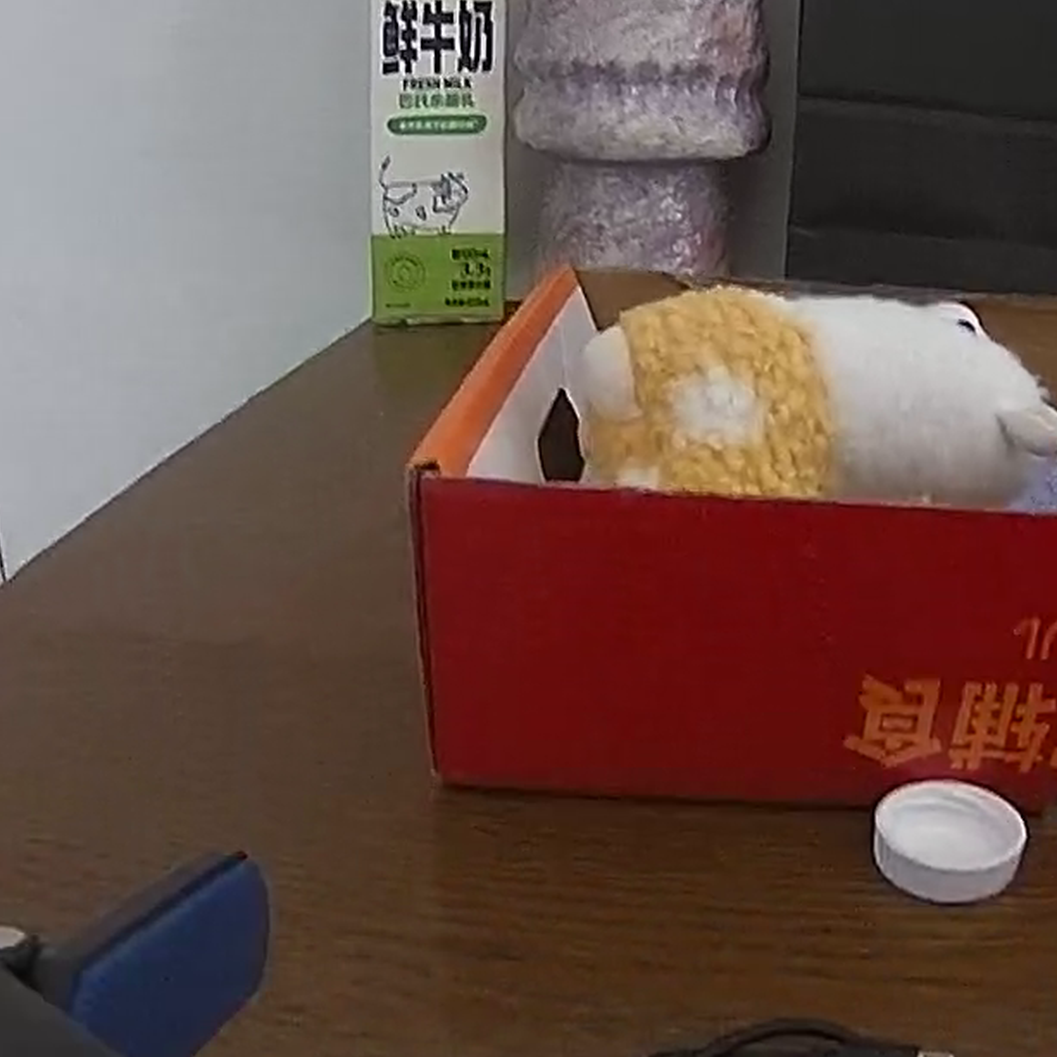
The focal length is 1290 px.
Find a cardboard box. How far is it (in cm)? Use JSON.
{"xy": [626, 644], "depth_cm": 25.2}
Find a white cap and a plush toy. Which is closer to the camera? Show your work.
White cap: pixel (944, 838), depth ≈ 24.5 cm
Plush toy: pixel (723, 388), depth ≈ 29.4 cm
Compare the depths: 24.5 < 29.4
Answer: white cap
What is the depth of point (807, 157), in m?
0.61
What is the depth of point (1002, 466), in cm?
31.1
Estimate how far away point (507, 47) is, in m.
0.64
